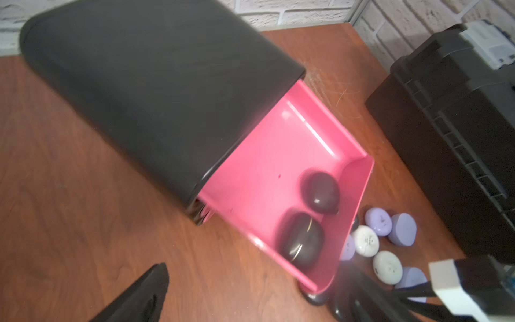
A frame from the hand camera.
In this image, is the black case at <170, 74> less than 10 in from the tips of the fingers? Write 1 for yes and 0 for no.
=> 1
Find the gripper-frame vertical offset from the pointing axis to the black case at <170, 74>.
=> up by 3.3 in
